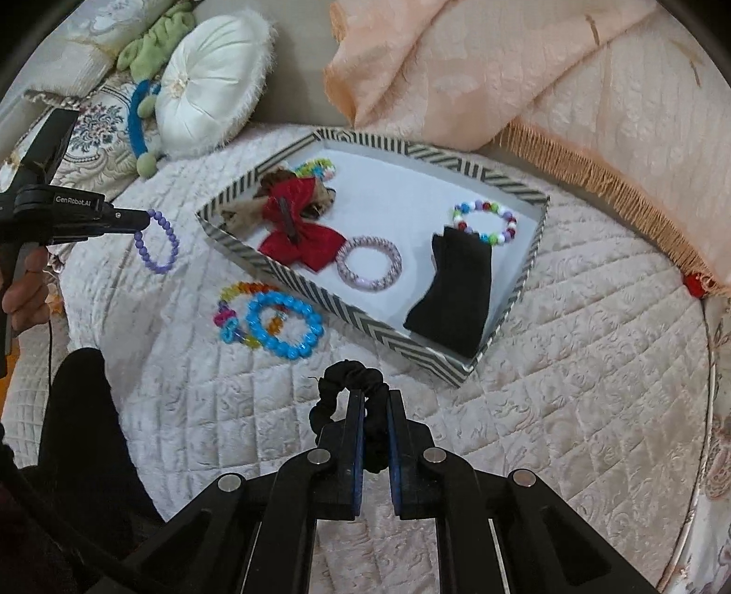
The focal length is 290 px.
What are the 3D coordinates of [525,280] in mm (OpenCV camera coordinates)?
(116, -14, 188)

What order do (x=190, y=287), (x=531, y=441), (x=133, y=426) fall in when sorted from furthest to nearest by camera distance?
(x=190, y=287), (x=133, y=426), (x=531, y=441)

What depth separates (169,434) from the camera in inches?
6.97

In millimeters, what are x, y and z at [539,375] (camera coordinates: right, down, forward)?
(131, 56, 184)

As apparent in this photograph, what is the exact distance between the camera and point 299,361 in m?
0.208

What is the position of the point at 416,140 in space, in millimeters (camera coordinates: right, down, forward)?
(76, -241, 394)

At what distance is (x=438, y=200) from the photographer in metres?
0.302

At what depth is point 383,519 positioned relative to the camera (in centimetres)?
13.9

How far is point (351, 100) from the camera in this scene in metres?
0.422

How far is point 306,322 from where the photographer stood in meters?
0.228

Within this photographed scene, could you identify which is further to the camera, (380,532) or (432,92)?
(432,92)

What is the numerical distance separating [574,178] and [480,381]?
1.033 feet

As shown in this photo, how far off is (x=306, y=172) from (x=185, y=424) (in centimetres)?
32.0

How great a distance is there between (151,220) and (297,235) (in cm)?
32.6

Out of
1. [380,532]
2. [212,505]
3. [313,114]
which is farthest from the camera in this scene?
[313,114]

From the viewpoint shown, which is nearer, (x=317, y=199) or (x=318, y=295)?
(x=318, y=295)

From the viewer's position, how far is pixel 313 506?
5.9 centimetres

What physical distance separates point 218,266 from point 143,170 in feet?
1.694

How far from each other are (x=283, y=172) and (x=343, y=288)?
0.203 metres

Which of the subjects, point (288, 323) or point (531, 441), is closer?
point (531, 441)

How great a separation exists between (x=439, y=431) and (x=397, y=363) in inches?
2.25

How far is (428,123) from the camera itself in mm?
365

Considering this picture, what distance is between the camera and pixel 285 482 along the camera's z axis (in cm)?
6.2
